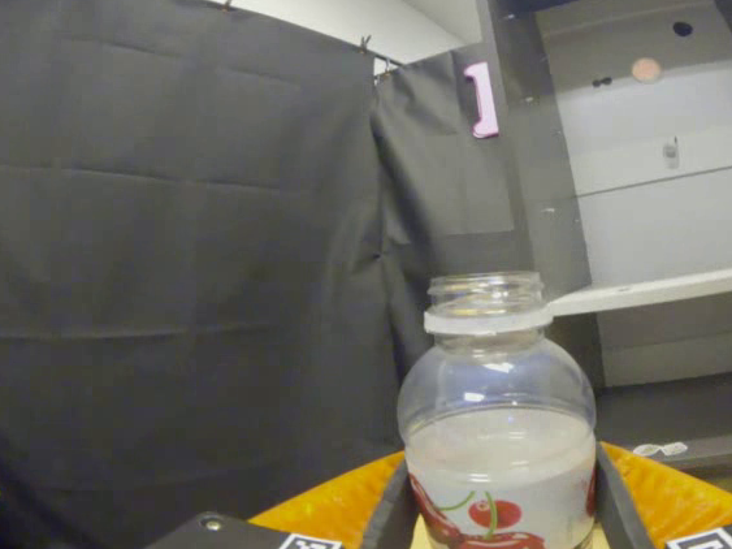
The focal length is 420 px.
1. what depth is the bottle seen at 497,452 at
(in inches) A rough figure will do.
4in
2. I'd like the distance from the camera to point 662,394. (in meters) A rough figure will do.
0.49m
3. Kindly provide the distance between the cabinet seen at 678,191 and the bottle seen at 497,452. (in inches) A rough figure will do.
25in
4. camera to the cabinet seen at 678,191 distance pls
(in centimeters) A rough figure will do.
51cm
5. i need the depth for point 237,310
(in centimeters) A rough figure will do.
100cm
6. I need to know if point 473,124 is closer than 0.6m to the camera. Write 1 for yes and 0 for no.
0
